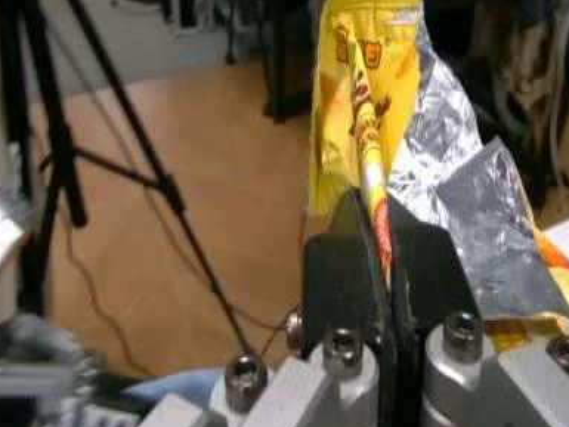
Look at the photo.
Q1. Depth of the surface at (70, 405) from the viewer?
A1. 27.7 centimetres

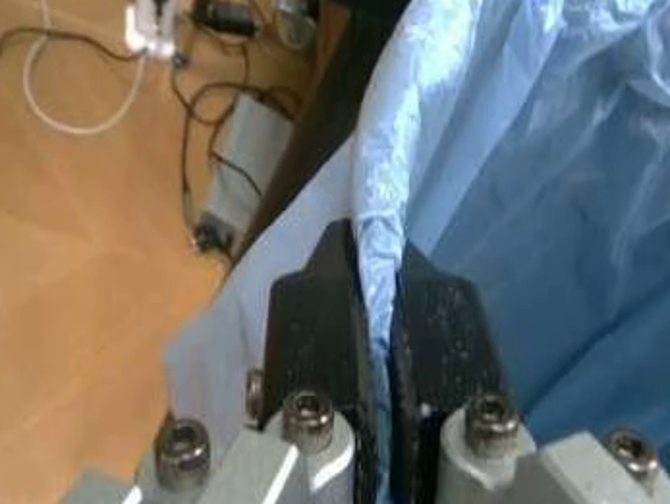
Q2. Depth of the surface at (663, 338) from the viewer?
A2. 22.0 centimetres

